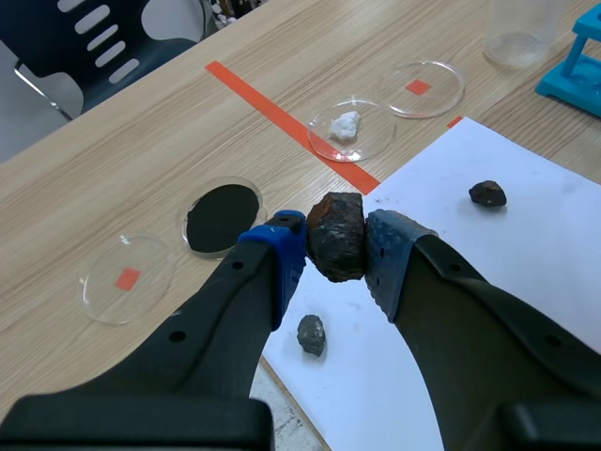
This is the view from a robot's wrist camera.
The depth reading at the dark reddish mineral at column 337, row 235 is 14.0 centimetres.
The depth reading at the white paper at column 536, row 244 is 28.8 centimetres.
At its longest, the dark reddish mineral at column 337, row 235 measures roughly 3.6 centimetres.
